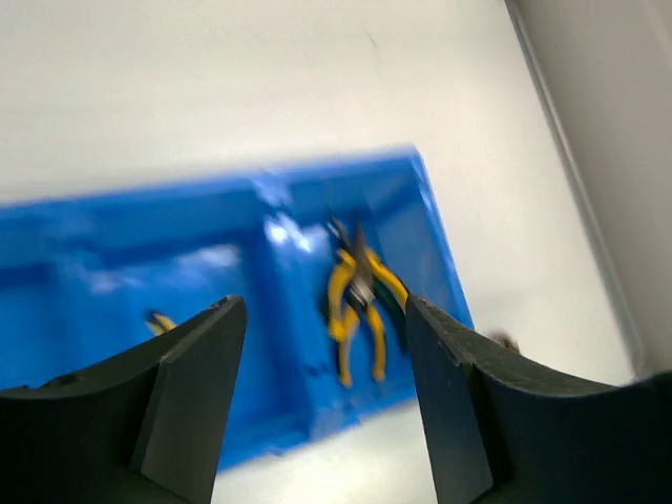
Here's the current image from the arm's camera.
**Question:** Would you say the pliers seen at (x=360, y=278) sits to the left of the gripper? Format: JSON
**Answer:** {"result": false}

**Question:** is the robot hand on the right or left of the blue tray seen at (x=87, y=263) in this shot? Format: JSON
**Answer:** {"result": "right"}

